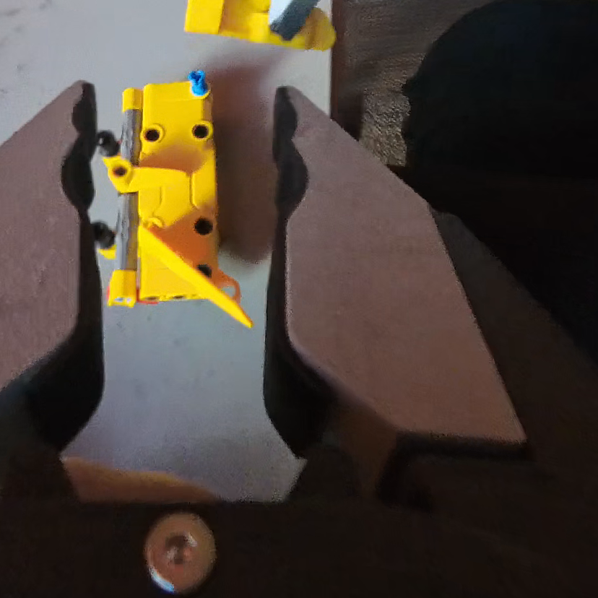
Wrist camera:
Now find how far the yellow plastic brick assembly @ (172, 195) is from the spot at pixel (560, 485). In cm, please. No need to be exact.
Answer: 13 cm
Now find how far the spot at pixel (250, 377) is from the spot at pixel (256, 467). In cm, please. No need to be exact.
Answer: 2 cm
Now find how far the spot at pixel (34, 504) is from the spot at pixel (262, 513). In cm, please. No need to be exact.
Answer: 2 cm
